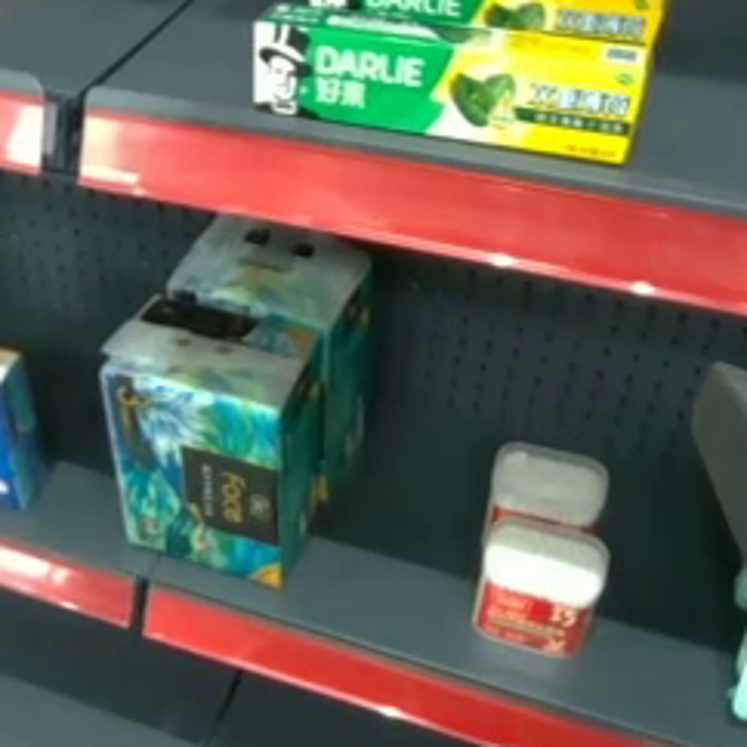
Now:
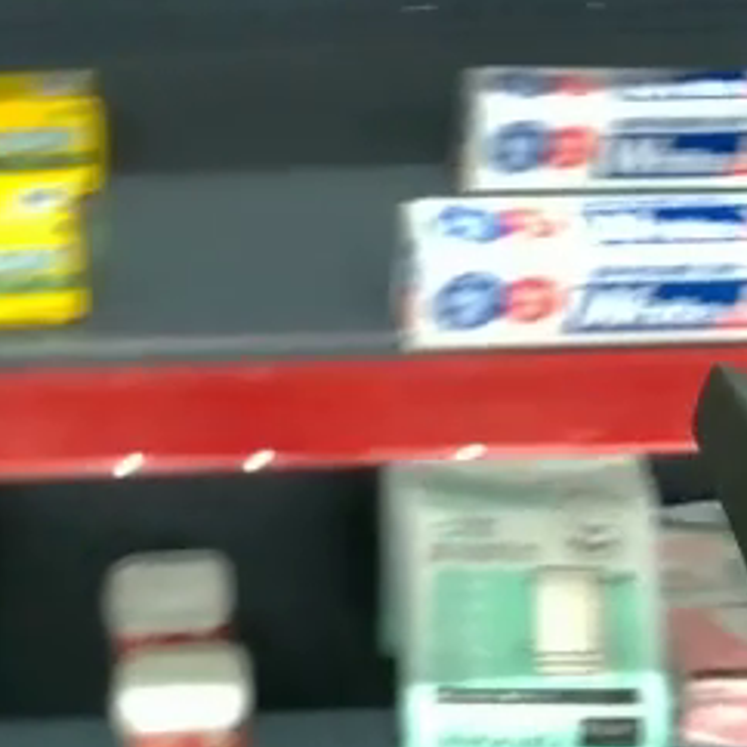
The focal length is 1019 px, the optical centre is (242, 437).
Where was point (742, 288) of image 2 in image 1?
out of view
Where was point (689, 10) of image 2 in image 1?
out of view
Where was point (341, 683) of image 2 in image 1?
[686, 613]
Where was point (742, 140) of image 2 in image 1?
out of view
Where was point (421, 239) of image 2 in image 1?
out of view
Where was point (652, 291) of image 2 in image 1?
out of view
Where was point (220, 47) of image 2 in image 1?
out of view
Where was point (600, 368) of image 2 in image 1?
out of view
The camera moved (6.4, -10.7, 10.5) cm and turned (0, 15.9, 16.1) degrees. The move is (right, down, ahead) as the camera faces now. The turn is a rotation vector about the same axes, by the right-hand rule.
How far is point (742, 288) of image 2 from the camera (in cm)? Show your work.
Same point in image 1: out of view, so can't triangulate
Estimated depth ~ 35.0 cm
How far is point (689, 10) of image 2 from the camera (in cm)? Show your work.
Same point in image 1: out of view, so can't triangulate
Estimated depth ~ 58.2 cm
